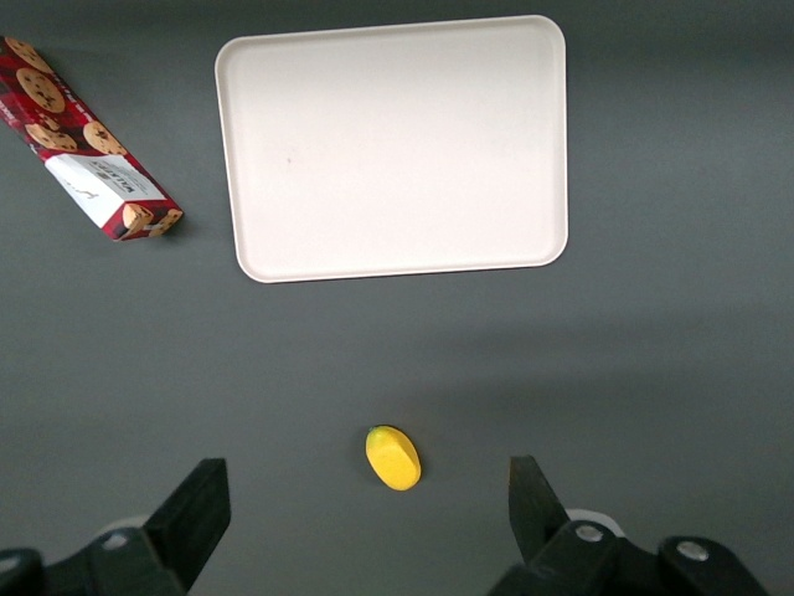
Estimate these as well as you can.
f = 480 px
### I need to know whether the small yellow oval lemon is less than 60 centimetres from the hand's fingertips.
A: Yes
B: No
A

